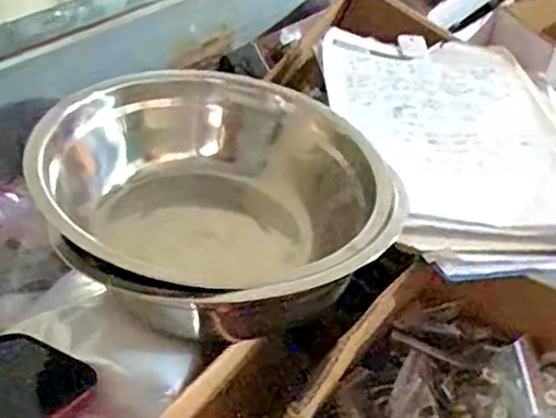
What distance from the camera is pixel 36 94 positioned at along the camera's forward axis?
582 millimetres

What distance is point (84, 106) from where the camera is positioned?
0.521 meters

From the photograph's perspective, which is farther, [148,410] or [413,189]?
[413,189]

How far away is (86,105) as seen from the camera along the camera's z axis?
0.523 meters

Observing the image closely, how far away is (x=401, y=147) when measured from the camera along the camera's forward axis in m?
0.620

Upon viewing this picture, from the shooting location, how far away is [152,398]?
1.346 ft

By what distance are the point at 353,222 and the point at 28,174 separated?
0.219 metres

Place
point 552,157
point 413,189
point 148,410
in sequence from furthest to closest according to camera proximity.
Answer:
point 552,157 > point 413,189 > point 148,410

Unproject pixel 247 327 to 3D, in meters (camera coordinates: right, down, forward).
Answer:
(-0.021, 0.080, 0.458)

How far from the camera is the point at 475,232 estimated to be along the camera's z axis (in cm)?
53.6

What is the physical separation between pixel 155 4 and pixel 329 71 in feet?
0.561

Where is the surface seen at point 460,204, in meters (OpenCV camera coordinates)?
(0.142, -0.002, 0.558)

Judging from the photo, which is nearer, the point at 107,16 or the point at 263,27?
the point at 107,16

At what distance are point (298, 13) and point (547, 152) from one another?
31.3cm

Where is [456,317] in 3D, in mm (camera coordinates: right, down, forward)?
(135, 84, 533)

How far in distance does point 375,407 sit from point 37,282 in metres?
0.275

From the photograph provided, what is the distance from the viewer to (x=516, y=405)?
48.6 cm

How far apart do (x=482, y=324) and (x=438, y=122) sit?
0.214 meters

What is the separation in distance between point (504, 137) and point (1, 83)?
17.34 inches

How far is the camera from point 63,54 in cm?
58.3

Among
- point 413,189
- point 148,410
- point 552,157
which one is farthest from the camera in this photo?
point 552,157

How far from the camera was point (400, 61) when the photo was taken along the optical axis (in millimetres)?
734

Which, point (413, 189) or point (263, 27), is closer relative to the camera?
point (413, 189)
